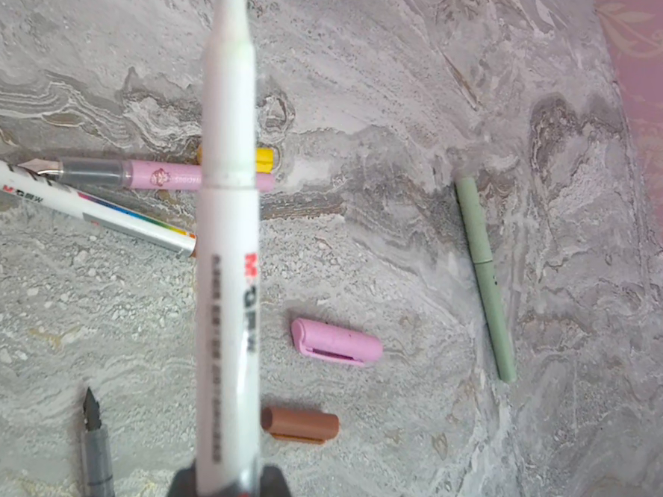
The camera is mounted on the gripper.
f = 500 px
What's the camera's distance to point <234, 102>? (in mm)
77 mm
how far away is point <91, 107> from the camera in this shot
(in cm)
20.4 cm
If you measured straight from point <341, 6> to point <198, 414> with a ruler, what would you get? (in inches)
11.9 in
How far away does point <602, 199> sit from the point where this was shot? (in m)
0.560 m
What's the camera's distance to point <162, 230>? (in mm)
211 mm
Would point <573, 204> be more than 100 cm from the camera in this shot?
no
